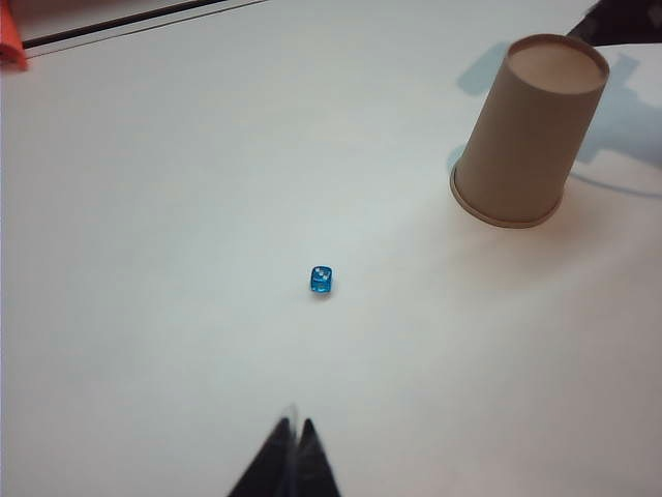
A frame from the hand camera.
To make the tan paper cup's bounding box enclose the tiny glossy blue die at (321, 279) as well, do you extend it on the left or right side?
left
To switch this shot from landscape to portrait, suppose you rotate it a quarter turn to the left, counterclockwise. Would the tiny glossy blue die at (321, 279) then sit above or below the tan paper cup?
below
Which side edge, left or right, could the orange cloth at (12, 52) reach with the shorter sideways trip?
left
